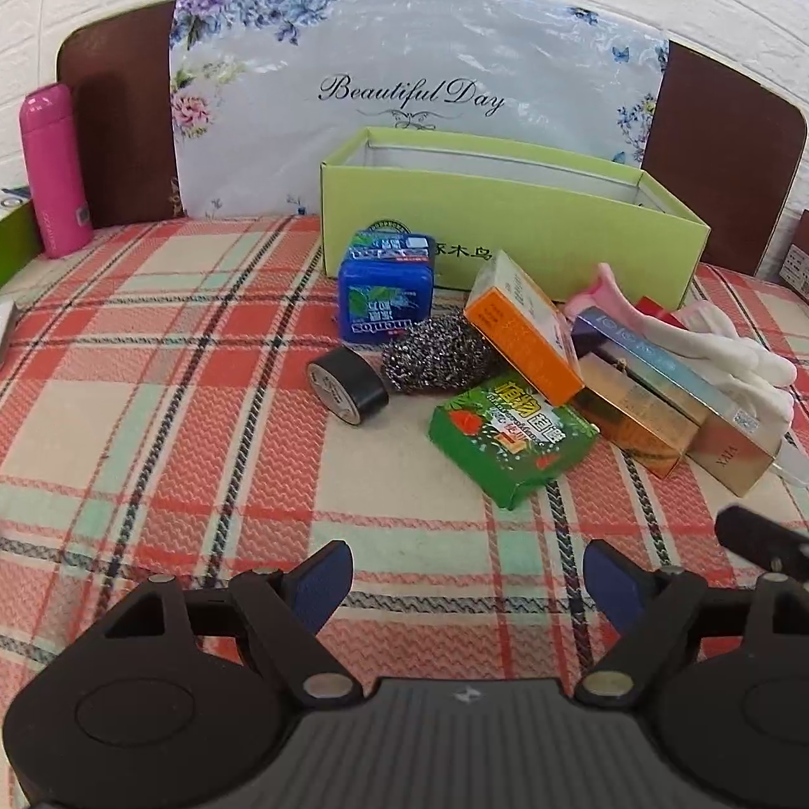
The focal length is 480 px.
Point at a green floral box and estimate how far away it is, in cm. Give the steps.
Location: (499, 430)
Edge pixels: (469, 390), (557, 476)
Size in pixels = sqrt((557 - 469)^2 + (476 - 390)^2) = 123 px
Physical size ≈ 6.1 cm
Distance from the camera = focal length * physical size / size in pixels = 480 * 6.1 / 123 = 23.8 cm
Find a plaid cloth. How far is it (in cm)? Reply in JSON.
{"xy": [148, 430], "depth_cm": 21.4}
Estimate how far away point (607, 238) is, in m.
0.30
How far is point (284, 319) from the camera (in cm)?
29.0
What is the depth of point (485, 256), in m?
0.32
